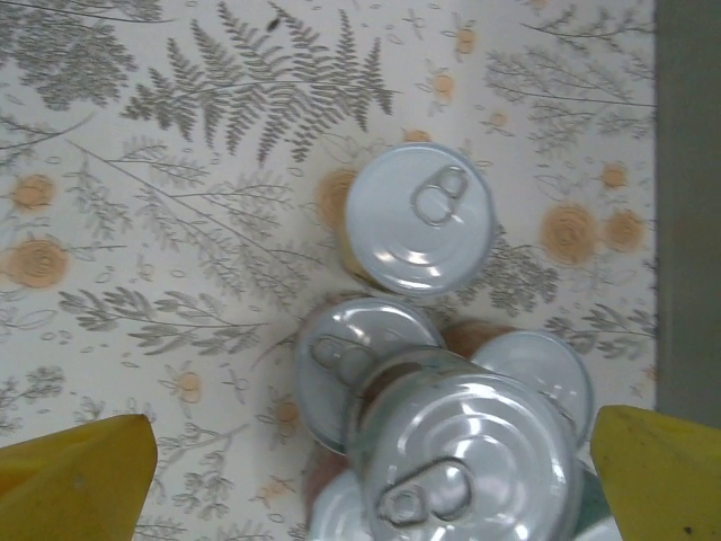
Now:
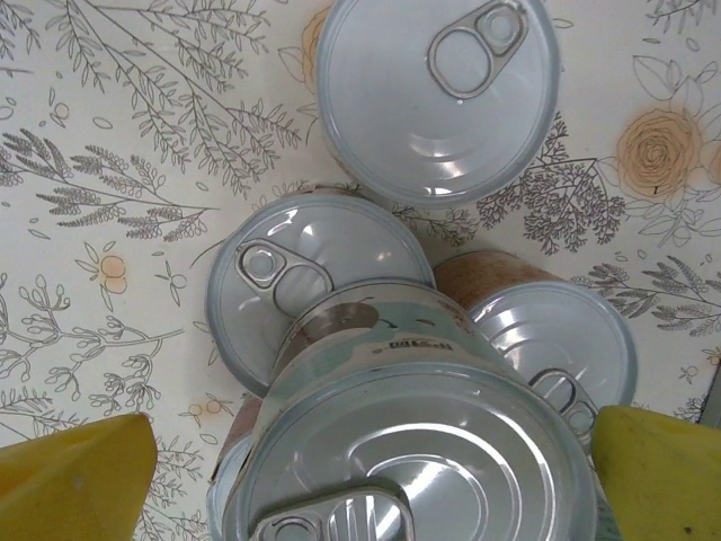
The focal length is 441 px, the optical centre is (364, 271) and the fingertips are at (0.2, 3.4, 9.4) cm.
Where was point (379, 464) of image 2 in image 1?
[447, 445]
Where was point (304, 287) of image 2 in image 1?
[357, 363]
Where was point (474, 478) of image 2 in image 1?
[503, 444]
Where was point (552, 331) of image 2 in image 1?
[529, 366]
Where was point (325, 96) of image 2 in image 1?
[351, 235]
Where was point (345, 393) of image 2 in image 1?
[421, 404]
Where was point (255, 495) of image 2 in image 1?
[377, 480]
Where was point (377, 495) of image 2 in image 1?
[451, 464]
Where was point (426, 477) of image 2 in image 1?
[475, 448]
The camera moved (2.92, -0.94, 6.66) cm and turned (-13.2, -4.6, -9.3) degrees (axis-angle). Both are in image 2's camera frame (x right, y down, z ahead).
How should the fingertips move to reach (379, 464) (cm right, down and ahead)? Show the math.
In image 1: (447, 445)
Lens distortion: small
With the camera's turn undone = (447, 445) rotated by (13.2, 4.6, 9.3) degrees = (458, 351)
Shift in y = 351 - 464 = -113 px
Pixels from centre = 351 - 271 = 80 px
Depth = (focal length · move down - pixels from centre · move ahead) / shift = (441 · (-0.94) - 80 · 6.66) / (-113) = (-414.54 - 532.8) / (-113) = -947.34 / (-113) = 8.4 cm
Right of the camera = (x - centre x) · depth / focal length = (379 - 364) · 8.4 / 441 = 0.3 cm
Down from the camera = (y - centre y) · depth / focal length = (464 - 271) · 8.4 / 441 = 3.7 cm
From the fingertips = (right, down, depth) - fingertips = (0.3, 3.7, 8.4) - (0.2, 3.4, 9.4) = (0.1, 0.3, -1.0) cm
Would closing now pinch that exact spot? yes
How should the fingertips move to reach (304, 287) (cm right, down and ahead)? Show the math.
In image 1: (357, 363)
Lens distortion: small
With the camera's turn undone = (357, 363) rotated by (13.2, 4.6, 9.3) degrees = (386, 261)
Shift in x = 386 - 304 = 82 px
Pixels from centre = 386 - 364 = 22 px
Depth = (focal length · move right - pixels from centre · move ahead) / shift = (441 · 2.92 - 22 · 6.66) / 82 = (1287.72 - 146.52) / 82 = 1141.2 / 82 = 13.9 cm
Right of the camera = (x - centre x) · depth / focal length = (304 - 364) · 13.9 / 441 = -1.9 cm
Down from the camera = (y - centre y) · depth / focal length = (287 - 271) · 13.9 / 441 = 0.5 cm
From the fingertips = (right, down, depth) - fingertips = (-1.9, 0.5, 13.9) - (0.2, 3.4, 9.4) = (-2.1, -2.9, 4.5) cm
Would closing now pinch that exact spot? no
